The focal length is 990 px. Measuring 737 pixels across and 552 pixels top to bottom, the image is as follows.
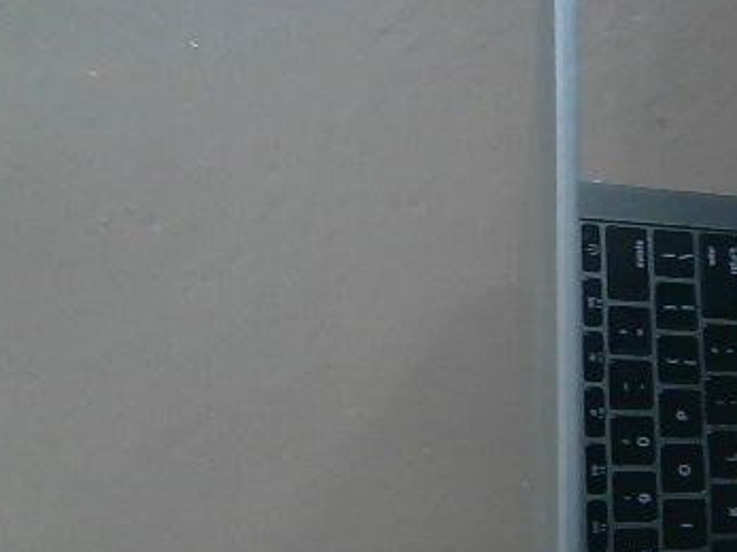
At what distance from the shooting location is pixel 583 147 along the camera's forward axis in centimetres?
39.5

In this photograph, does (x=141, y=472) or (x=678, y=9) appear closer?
(x=141, y=472)

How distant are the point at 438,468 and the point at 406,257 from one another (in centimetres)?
8.3

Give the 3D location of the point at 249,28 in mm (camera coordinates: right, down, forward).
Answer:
(-47, -99, 412)

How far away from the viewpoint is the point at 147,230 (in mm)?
397

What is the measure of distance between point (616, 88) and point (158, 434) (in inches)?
8.93

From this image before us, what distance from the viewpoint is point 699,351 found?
35.3 cm

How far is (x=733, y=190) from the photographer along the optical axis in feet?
1.275

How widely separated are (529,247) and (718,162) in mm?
86

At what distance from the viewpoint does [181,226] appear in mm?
397

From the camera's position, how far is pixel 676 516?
0.338 meters

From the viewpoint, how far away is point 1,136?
407 millimetres

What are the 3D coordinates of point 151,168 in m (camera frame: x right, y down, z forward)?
(-0.084, -0.042, 0.402)

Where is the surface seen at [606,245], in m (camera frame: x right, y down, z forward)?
(0.088, -0.012, 0.359)

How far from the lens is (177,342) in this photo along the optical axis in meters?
0.388

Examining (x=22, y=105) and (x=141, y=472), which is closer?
(x=141, y=472)

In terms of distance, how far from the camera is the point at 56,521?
37.7 cm

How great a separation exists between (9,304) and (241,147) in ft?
0.347

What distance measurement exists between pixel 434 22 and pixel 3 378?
0.714 ft

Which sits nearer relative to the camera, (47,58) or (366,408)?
(366,408)

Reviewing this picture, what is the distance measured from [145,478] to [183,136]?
0.133 metres
